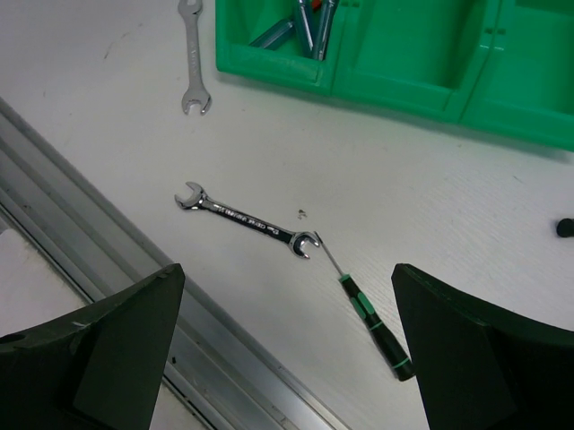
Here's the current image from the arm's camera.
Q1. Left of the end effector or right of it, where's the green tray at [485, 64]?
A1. right

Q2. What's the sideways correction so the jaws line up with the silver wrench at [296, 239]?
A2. right by 0.8 centimetres

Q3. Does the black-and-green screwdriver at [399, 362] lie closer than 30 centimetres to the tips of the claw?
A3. yes

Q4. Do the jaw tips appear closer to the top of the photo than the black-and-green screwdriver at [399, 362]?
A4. yes

